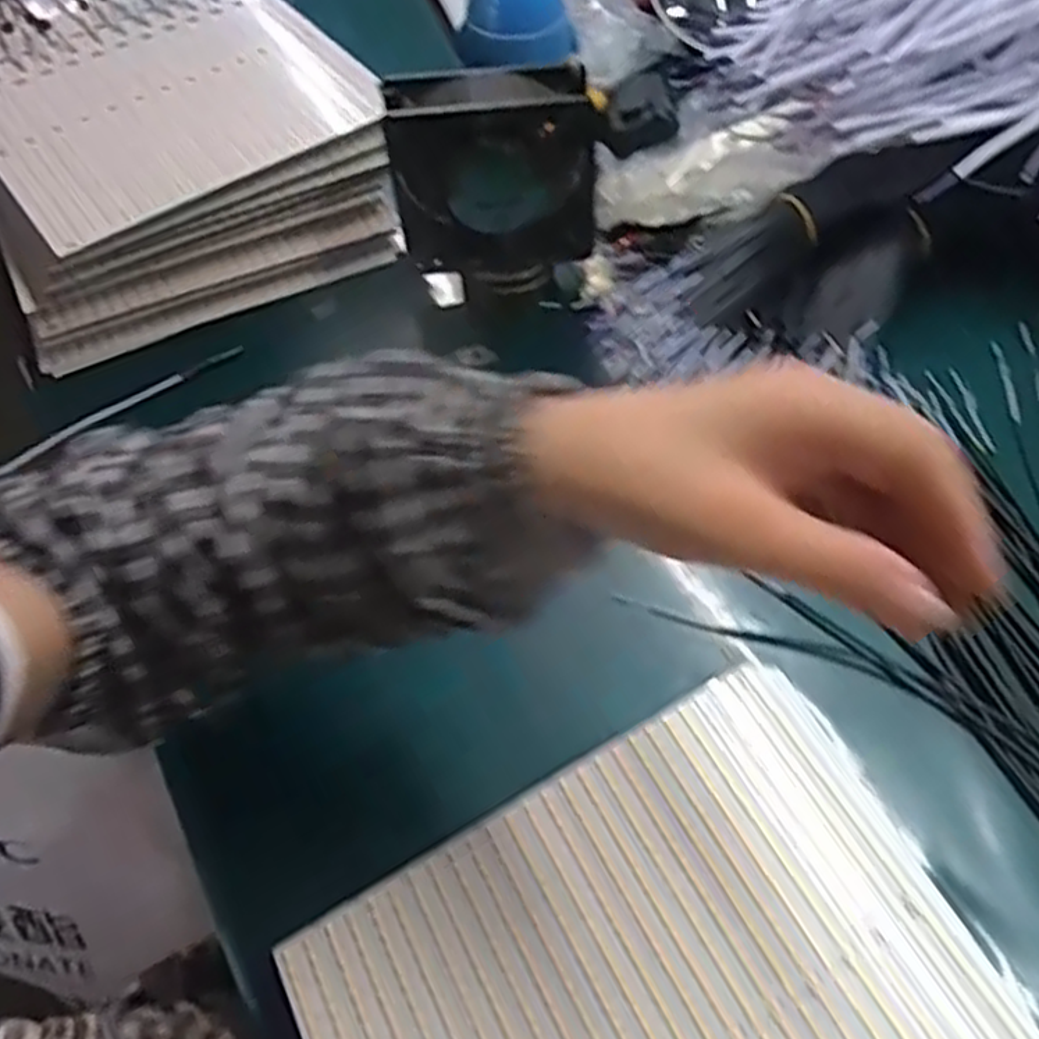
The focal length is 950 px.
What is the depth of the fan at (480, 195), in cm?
57.9
